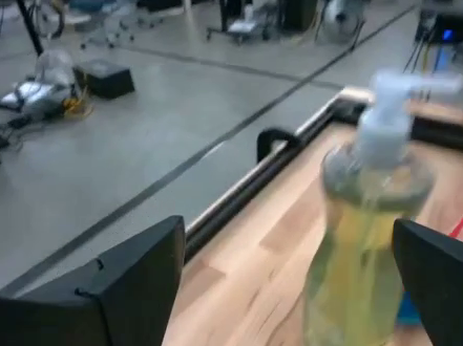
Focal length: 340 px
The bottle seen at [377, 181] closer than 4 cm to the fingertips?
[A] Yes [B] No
[B]
